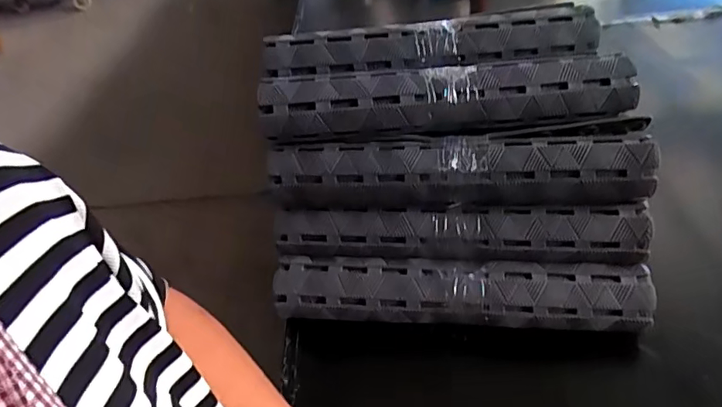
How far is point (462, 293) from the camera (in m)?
0.548
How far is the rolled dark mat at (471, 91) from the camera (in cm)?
56.5
